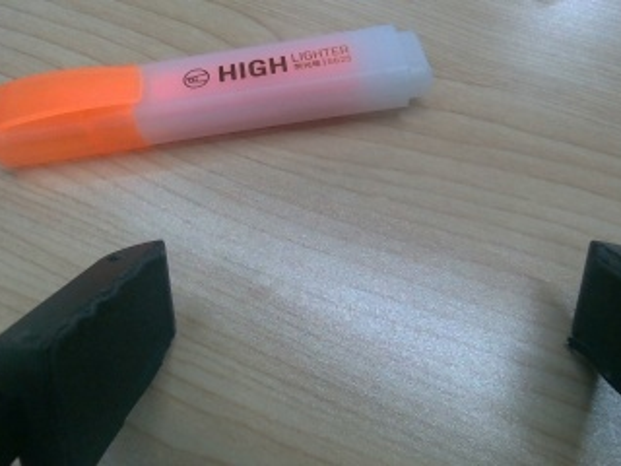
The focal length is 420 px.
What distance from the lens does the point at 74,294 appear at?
0.066m

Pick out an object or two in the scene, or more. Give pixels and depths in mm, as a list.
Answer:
- highlighter (206, 92): 115 mm

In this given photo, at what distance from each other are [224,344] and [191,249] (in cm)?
2.6

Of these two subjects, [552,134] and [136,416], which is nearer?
[136,416]

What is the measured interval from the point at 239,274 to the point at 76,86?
2.65 inches

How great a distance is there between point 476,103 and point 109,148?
4.23 inches

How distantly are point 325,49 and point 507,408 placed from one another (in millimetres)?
102

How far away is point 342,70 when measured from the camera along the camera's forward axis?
4.52 inches

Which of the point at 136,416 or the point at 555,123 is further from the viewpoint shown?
the point at 555,123

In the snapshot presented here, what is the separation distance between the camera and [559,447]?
85 mm

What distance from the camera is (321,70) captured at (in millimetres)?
115

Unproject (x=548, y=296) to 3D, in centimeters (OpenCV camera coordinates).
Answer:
(5.8, 1.5, 9.9)

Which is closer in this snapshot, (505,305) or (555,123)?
(505,305)

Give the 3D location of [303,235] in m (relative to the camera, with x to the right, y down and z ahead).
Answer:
(-0.002, 0.001, 0.109)

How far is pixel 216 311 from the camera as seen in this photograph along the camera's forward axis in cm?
10.2

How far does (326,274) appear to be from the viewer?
0.342ft

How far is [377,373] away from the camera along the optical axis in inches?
3.67

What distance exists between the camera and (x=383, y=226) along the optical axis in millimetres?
109
